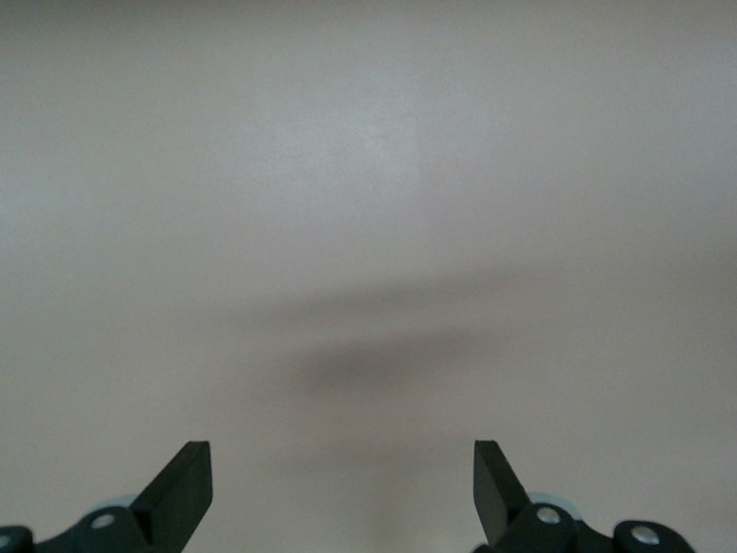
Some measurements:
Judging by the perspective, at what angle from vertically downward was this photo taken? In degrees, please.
9°.
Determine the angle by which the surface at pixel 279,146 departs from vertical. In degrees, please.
90°.
